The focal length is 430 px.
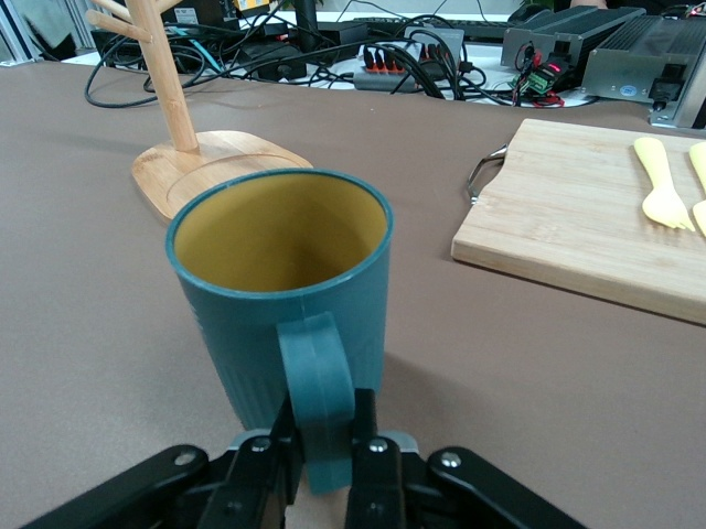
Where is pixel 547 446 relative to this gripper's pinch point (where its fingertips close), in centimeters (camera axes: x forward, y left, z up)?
(2.1, -9.4, -1.5)

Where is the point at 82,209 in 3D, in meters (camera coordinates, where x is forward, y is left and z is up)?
(0.374, 0.242, 0.052)

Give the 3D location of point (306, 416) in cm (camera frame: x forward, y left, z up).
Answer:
(12.4, 1.5, -4.3)

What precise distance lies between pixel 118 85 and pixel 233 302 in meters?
0.741

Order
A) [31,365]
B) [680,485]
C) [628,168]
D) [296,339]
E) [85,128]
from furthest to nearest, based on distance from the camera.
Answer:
1. [85,128]
2. [628,168]
3. [31,365]
4. [680,485]
5. [296,339]

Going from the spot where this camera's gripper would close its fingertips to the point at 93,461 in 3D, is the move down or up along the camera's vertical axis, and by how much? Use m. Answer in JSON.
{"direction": "down", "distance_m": 0.024}

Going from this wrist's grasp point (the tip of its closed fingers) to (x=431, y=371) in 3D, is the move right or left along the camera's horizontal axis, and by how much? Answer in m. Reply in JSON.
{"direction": "right", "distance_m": 0.049}

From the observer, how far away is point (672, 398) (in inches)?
7.85

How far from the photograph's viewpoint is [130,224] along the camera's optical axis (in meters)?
0.350

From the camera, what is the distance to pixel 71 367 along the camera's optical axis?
23.4 centimetres

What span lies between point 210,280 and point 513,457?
0.487 ft

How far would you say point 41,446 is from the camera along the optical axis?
19.8 centimetres

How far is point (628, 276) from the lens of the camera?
0.798 feet

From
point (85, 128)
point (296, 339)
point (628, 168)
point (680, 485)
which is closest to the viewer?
point (296, 339)

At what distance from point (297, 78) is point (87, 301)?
1.793 feet

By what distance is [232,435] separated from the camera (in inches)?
7.77

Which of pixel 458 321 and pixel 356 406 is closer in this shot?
pixel 356 406

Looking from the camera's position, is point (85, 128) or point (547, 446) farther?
point (85, 128)

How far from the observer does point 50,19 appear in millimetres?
943

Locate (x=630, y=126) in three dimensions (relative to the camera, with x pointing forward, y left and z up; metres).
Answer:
(0.426, -0.275, 0.144)

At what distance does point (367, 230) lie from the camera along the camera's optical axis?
177 mm

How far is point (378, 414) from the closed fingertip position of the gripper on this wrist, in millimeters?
44

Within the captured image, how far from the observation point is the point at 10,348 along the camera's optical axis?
0.248 meters

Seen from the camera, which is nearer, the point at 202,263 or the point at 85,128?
the point at 202,263

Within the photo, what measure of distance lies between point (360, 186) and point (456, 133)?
1.061 ft

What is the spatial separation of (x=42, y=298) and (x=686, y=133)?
0.566 m

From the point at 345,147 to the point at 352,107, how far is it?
0.125 metres
